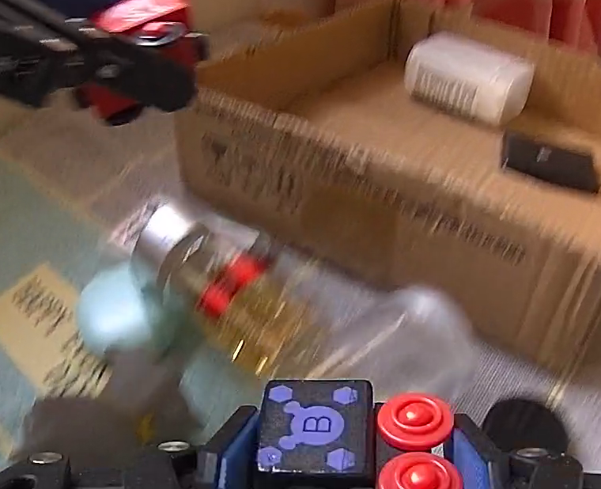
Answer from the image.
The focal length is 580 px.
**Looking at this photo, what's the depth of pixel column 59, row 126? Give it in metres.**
0.438

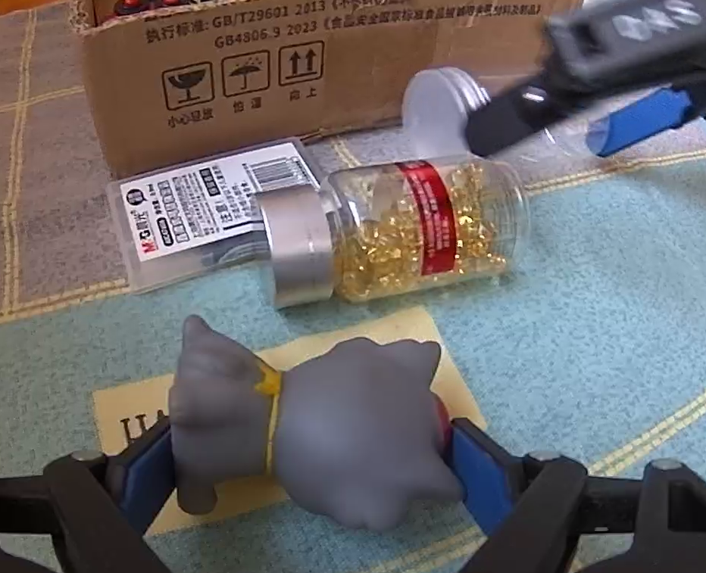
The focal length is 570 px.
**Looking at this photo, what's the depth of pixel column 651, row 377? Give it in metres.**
0.197

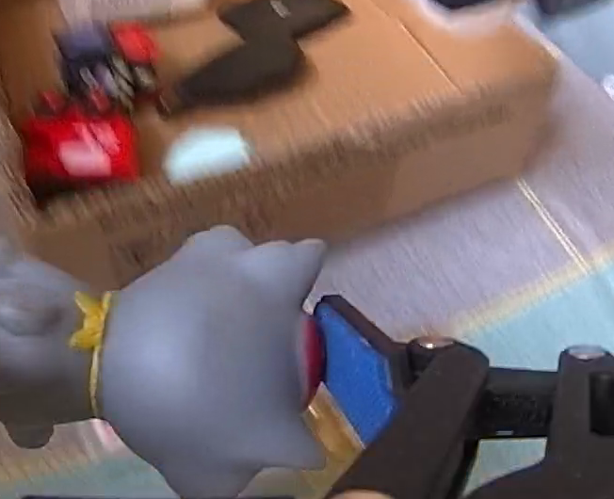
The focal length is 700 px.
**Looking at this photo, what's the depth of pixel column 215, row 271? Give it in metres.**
0.135

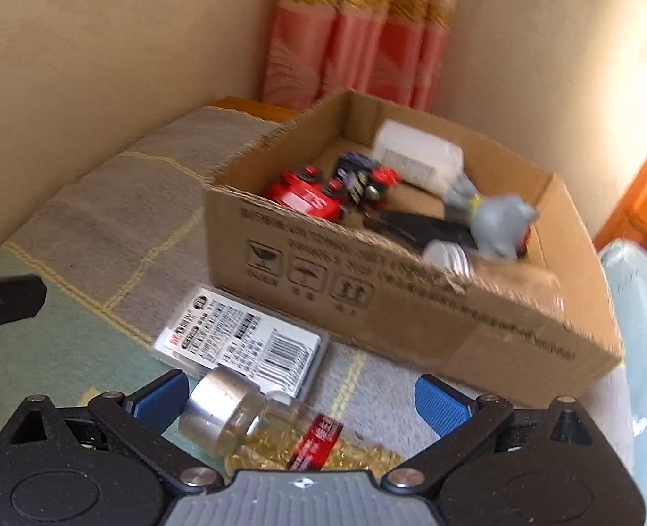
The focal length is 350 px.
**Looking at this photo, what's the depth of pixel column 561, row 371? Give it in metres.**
0.156

